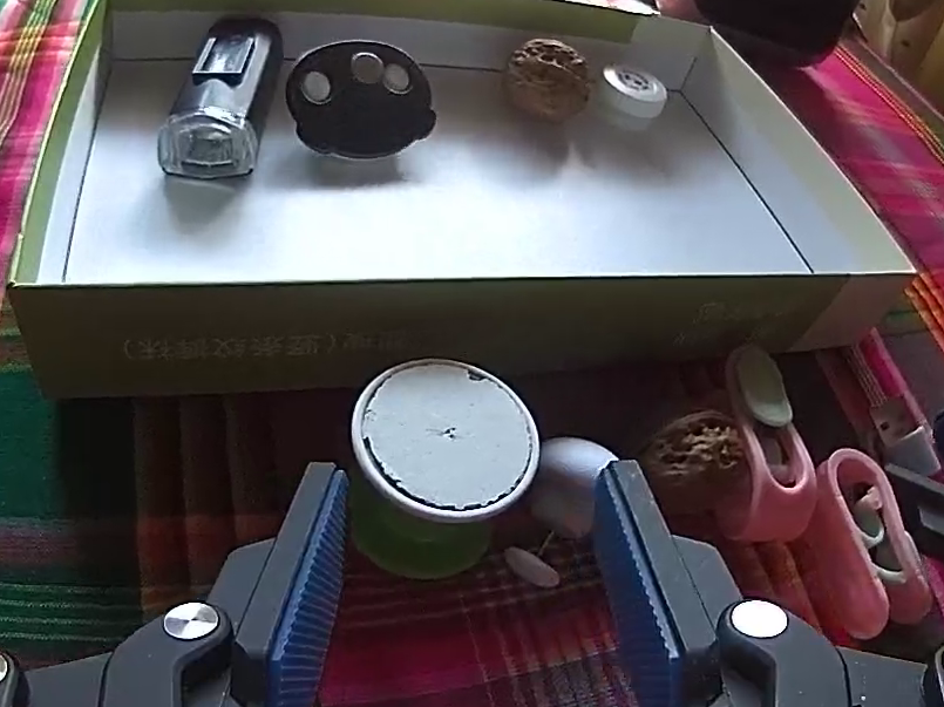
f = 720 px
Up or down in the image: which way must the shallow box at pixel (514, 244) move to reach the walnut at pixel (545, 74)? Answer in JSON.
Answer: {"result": "up"}
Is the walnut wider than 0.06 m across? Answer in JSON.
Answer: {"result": false}
